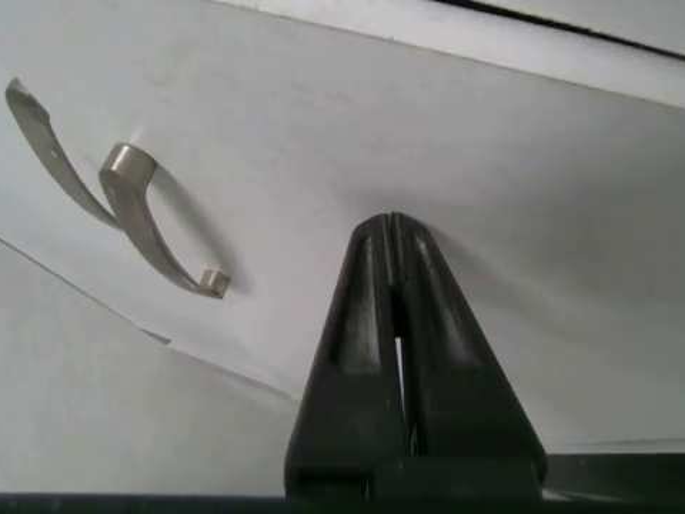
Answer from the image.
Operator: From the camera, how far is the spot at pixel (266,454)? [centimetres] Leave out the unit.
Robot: 86.5
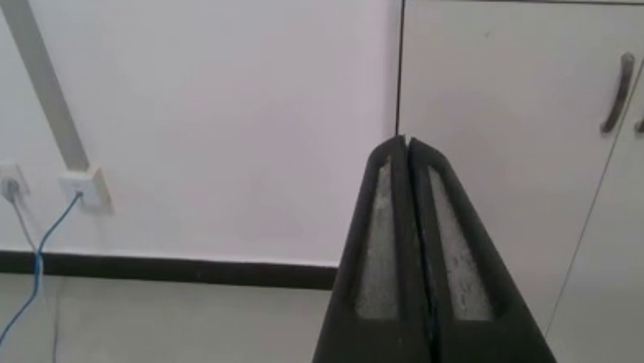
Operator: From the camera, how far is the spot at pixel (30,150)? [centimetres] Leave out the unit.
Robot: 116.9
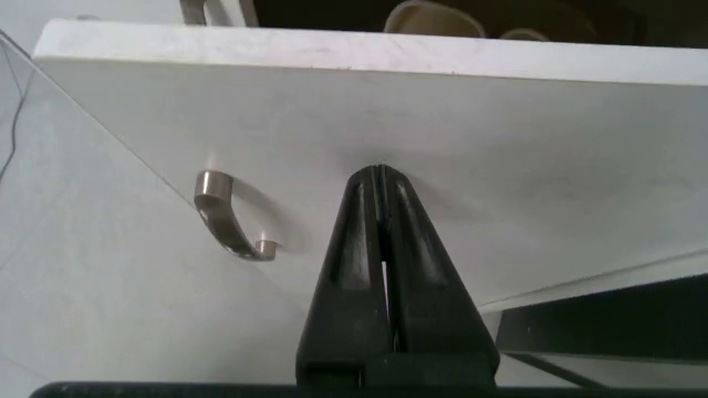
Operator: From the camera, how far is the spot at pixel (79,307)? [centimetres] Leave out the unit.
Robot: 89.4
